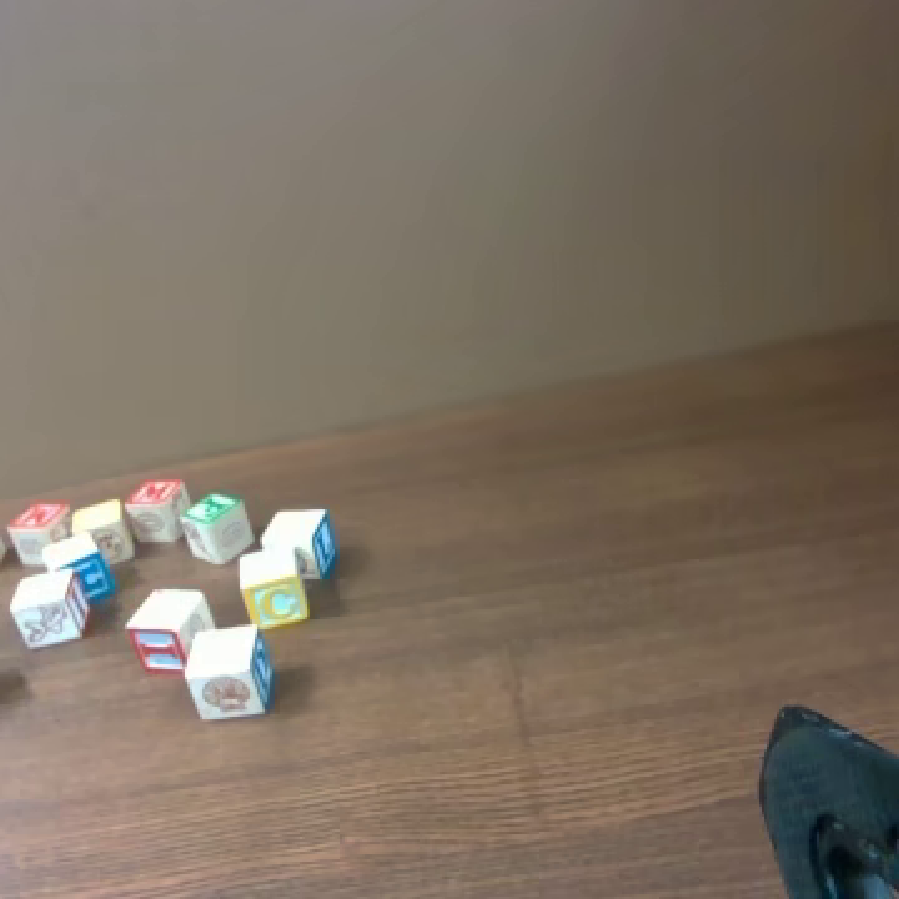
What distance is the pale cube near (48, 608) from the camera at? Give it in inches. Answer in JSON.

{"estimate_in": 17.7}

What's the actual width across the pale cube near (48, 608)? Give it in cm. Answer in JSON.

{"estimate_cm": 3.7}

